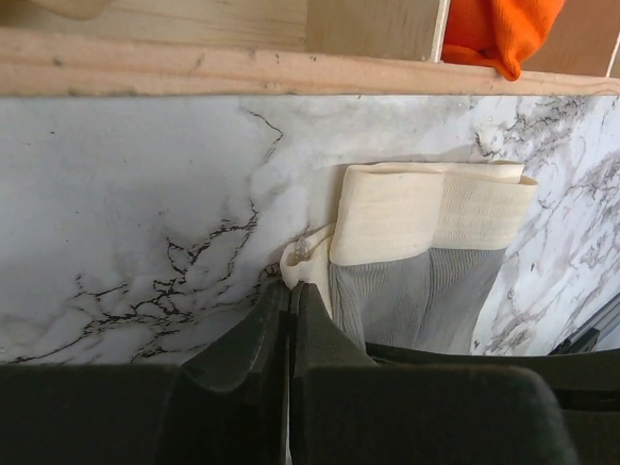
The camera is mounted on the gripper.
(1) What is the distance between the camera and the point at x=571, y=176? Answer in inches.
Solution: 12.2 inches
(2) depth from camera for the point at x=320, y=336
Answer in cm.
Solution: 9.3 centimeters
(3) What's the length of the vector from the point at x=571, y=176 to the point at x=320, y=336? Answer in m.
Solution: 0.300 meters
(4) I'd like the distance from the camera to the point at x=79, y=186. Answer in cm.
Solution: 9.9 centimeters
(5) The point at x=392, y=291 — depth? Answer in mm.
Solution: 189 millimeters
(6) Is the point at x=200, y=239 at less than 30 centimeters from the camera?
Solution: yep
